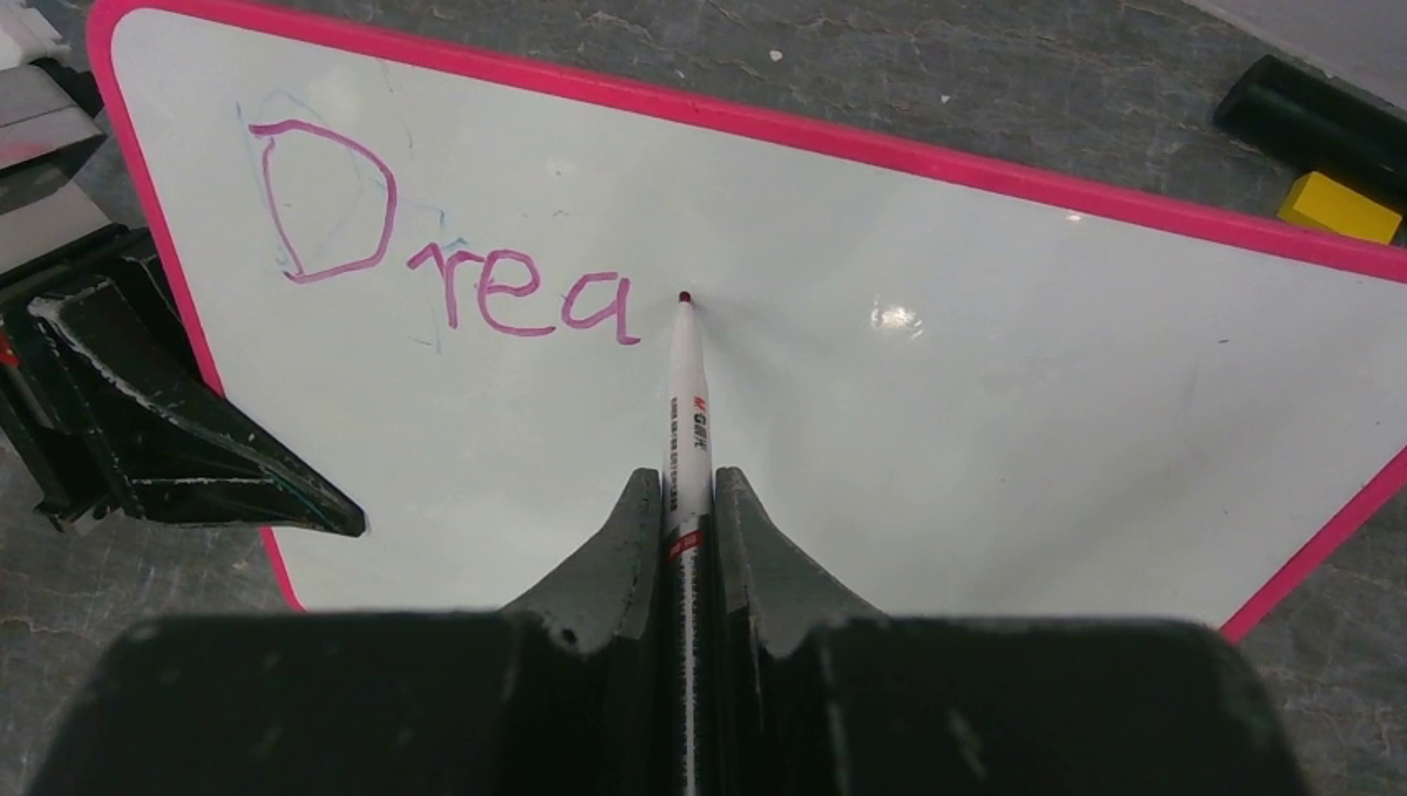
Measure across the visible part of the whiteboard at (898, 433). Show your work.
True size ~ 35.1 cm
Endpoints: (172, 283), (1352, 527)
Size in the image = sqrt((1352 - 172)**2 + (527 - 283)**2) = 1205 px
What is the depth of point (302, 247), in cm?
20.9
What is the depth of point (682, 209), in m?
0.176
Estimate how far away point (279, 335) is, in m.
0.232
